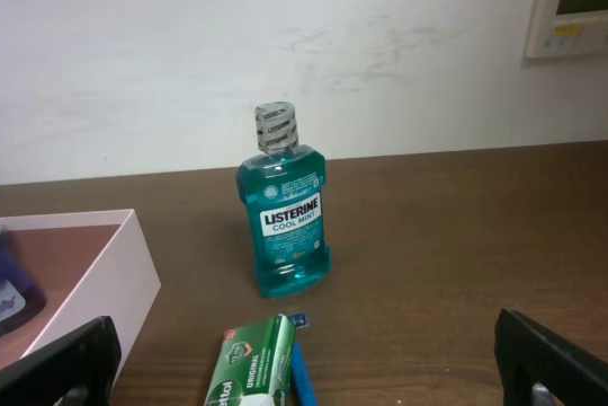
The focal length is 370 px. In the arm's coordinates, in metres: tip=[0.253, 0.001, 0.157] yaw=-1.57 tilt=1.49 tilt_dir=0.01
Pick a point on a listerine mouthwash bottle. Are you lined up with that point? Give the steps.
Listerine mouthwash bottle: at (282, 175)
Where the gripper would land if lowered vertically: below the image
Offset right in the image ≈ -0.014 m
Offset up in the image ≈ 0.197 m
Image right, in the arm's axes = (cos(yaw), sin(yaw)) = (cos(-1.57), sin(-1.57)) = (0.001, -1.000)
Image up, in the arm's axes = (-sin(yaw), cos(yaw)) = (1.000, 0.001)
Move = offset right × image right + offset up × image up = -0.014 × (0.001, -1.000) + 0.197 × (1.000, 0.001) = (0.197, 0.014) m
Target = tip + move = (0.253, 0.001) + (0.197, 0.014) = (0.450, 0.015) m
Length of the move = √(0.197² + 0.014²) = 0.197 m
Lined up (within 0.02 m)? 0.197 ≥ 0.02, so no
